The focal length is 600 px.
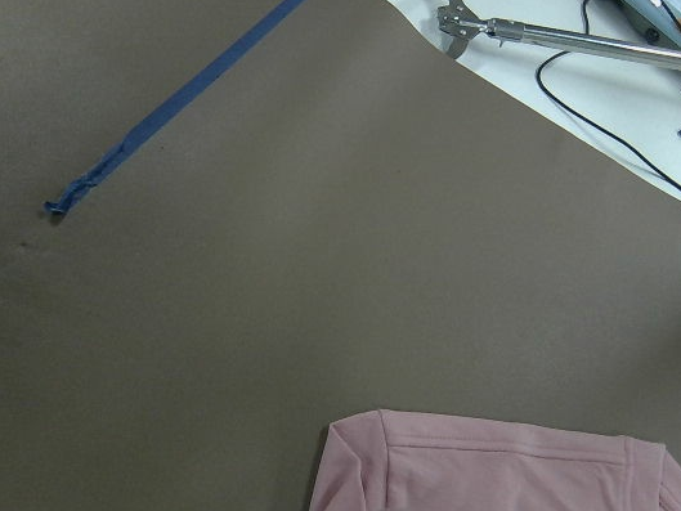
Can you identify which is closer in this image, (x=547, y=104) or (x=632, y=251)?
(x=632, y=251)

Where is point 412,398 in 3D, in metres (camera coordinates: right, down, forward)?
(0.034, 0.068, 0.281)

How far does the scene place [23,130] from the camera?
29.9 cm

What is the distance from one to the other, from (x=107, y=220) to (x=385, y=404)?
0.156m

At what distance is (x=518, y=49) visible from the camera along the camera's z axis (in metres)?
0.626

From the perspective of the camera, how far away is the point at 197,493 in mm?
237

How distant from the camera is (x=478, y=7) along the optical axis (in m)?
0.643

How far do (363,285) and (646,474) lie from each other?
171mm

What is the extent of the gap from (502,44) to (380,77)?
0.970ft

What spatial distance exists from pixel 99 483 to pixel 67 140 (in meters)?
0.166

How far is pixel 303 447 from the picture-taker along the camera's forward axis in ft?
0.842

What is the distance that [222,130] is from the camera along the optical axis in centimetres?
33.1

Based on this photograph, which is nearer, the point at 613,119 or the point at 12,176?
the point at 12,176

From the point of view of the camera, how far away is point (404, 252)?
32.2 centimetres

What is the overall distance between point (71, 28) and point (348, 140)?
0.163 m

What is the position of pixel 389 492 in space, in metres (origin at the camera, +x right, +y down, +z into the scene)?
(0.021, 0.102, 0.254)

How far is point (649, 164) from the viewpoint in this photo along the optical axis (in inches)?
23.17

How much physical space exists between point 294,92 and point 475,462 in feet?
0.754

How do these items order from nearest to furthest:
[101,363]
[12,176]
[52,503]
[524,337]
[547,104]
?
[52,503] → [101,363] → [12,176] → [524,337] → [547,104]

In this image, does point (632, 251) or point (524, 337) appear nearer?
point (524, 337)

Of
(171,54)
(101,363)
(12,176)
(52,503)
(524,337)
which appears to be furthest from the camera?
(171,54)

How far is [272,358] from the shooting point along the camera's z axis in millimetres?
273

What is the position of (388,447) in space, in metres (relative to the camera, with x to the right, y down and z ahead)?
(0.021, 0.085, 0.264)
